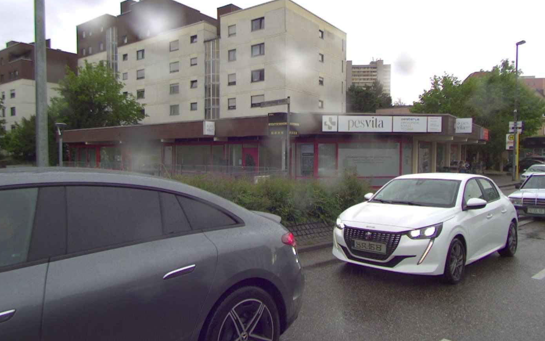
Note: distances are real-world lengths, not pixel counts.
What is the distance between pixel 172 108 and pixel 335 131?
1364 inches

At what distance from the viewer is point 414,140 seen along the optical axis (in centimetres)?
2450

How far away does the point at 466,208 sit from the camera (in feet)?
19.0

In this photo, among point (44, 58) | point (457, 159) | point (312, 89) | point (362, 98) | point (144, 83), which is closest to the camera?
point (44, 58)

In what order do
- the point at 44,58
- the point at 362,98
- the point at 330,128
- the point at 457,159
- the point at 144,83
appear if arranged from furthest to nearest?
the point at 362,98, the point at 144,83, the point at 457,159, the point at 330,128, the point at 44,58

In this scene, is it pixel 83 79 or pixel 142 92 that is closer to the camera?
pixel 83 79

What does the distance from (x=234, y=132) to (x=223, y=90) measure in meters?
23.1

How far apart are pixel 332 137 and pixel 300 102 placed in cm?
2187

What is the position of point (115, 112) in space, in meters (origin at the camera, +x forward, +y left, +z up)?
(41.54, 17.37, 6.13)

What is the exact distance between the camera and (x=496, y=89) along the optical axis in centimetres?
4189

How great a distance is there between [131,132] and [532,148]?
5200 cm

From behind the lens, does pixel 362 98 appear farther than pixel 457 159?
Yes

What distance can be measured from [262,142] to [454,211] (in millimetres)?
18818

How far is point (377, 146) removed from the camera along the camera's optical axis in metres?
22.6

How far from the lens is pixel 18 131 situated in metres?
53.1

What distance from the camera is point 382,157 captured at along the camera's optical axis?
2249 cm

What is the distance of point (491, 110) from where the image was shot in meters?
39.0

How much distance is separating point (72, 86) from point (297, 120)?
3034 centimetres

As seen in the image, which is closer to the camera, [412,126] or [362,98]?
[412,126]

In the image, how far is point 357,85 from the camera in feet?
229

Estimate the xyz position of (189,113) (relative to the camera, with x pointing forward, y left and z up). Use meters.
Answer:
(48.52, 10.52, 6.91)

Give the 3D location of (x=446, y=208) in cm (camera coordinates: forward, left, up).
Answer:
(558, -237, -50)

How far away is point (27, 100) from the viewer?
5669 cm
